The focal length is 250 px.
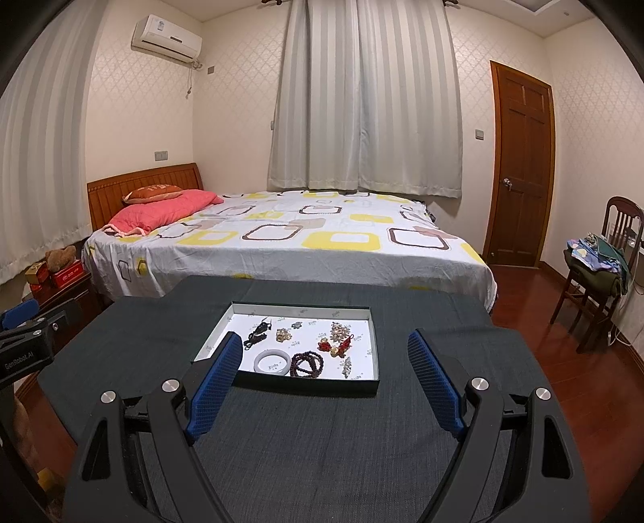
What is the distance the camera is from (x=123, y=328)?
47.5 cm

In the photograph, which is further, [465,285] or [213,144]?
[213,144]

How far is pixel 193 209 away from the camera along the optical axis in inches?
58.35

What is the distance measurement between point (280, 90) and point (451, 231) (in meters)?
1.975

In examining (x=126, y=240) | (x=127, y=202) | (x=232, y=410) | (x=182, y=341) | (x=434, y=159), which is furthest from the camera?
(x=434, y=159)

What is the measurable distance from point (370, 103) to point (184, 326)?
6.466 ft

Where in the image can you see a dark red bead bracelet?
(308, 365)

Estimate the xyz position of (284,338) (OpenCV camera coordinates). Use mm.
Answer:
(-83, 139, 483)

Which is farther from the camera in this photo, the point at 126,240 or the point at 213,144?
the point at 213,144

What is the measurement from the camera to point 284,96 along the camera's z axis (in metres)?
1.699

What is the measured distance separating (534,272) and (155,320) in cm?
297.7

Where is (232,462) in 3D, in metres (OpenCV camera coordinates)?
(-0.126, 0.259, 0.240)

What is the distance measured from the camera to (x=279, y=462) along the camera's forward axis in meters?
0.249

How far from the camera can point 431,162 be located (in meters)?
1.751

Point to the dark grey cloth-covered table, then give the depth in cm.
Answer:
(322, 443), 28.0 cm

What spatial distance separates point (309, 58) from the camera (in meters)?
1.531

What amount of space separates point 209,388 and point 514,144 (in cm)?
258.6

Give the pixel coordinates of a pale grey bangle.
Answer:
(271, 362)

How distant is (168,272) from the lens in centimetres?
85.6

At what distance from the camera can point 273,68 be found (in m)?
1.660
